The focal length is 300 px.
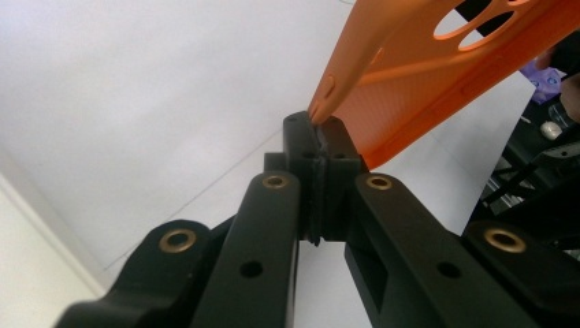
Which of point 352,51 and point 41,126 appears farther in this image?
point 41,126

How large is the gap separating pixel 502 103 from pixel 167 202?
45.7 centimetres

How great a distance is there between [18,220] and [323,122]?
195 millimetres

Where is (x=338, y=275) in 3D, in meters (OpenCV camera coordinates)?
(0.039, 0.090, 0.240)

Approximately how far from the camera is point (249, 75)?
28.0 centimetres

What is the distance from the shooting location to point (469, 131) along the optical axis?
1.213 feet

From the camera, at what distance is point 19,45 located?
0.710ft

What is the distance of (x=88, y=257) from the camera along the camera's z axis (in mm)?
183

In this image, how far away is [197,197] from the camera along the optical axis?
223mm

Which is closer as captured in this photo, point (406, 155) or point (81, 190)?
point (81, 190)

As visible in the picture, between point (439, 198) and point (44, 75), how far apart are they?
1.194 ft

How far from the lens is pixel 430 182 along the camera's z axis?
314mm

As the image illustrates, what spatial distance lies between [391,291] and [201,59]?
0.26 m

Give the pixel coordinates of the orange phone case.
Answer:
(439,75)

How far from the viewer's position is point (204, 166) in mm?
233

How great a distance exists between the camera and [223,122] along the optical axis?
0.830 feet

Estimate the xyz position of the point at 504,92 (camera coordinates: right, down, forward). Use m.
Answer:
(0.314, -0.106, 0.432)
